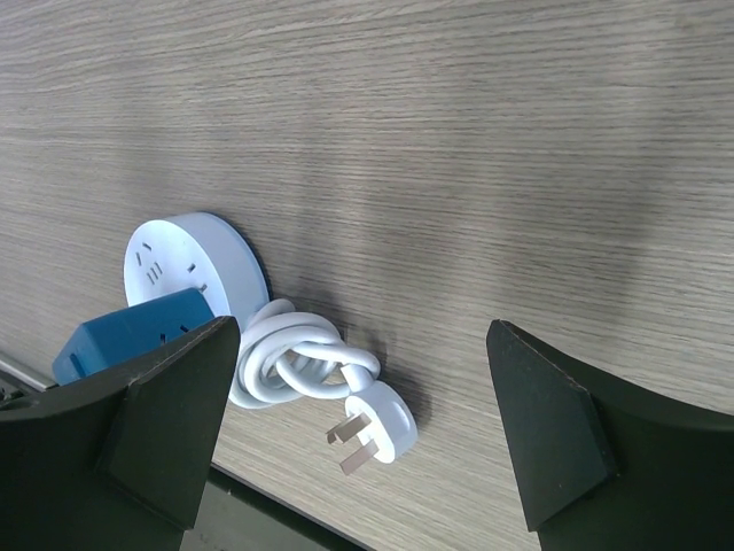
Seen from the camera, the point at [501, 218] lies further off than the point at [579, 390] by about 3.7 inches.
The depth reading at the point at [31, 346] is 17.7 inches.
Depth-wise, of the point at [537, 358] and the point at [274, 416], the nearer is the point at [537, 358].
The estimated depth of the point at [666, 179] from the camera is 5.8 inches.
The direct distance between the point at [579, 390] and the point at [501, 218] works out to 4.1 inches.
